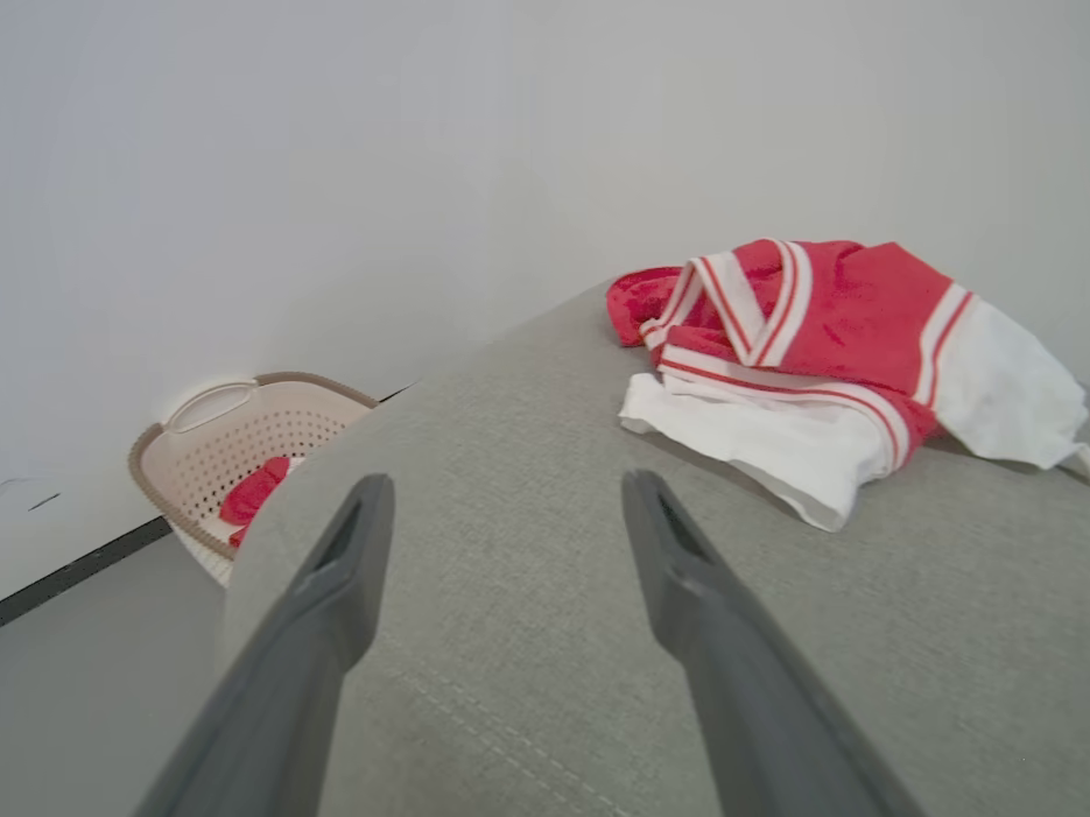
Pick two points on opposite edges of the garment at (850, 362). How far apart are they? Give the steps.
Real span ≈ 23.1 cm
Edge pixels: (654, 362), (1056, 362)
Apparent span = 1056 - 654 = 402 px
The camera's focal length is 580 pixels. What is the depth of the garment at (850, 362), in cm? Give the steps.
Depth = focal length × real span / apparent span = 580 × 23.1 / 402 = 33.3 cm
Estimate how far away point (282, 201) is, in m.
0.67
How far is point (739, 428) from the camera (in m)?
0.28
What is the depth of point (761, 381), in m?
0.32
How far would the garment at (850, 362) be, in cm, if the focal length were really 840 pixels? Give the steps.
Depth = focal length × real span / apparent span = 840 × 23.1 / 402 = 48.3 cm
